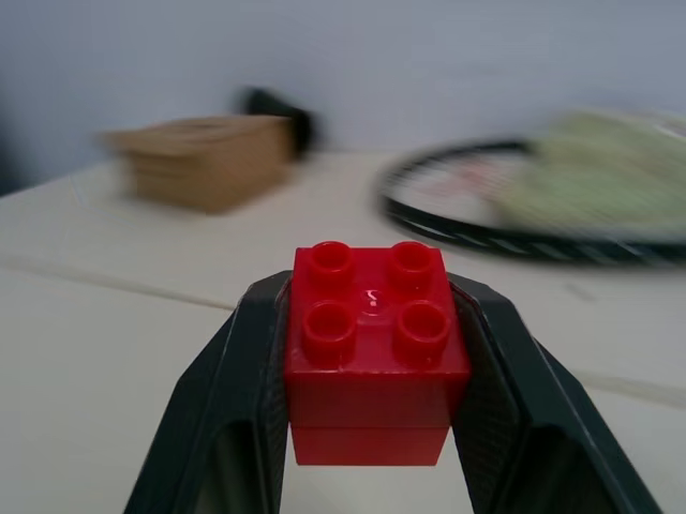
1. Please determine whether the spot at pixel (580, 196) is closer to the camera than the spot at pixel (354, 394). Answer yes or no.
no
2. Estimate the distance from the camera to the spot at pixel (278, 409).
It's about 0.064 m away.
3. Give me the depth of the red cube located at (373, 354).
I'd estimate 0.071 m.
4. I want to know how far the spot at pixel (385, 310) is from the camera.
Roughly 0.078 m.
